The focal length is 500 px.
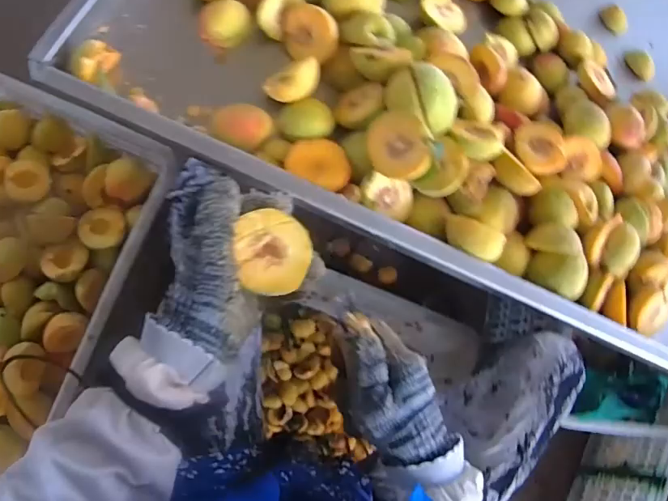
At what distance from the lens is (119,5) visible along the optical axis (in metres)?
0.506

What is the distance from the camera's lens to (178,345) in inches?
12.69

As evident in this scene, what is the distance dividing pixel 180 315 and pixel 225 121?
0.246 meters

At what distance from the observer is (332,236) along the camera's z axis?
948 mm

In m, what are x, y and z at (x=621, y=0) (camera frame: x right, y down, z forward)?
(0.556, -0.446, 0.736)

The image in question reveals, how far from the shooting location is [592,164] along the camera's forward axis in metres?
0.557

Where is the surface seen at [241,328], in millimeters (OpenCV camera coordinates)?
(-67, 58, 360)

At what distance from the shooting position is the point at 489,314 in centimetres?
96.6

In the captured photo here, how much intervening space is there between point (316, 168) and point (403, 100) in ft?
0.365

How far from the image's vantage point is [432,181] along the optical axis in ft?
1.600

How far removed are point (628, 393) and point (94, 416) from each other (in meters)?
0.778

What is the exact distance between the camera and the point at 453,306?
0.913 metres

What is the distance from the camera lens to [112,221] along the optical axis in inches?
23.77

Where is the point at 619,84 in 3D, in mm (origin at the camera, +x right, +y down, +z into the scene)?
(481, -258, 694)

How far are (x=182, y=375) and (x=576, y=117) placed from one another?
55.5cm

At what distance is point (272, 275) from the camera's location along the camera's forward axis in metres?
0.370

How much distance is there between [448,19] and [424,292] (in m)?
0.501
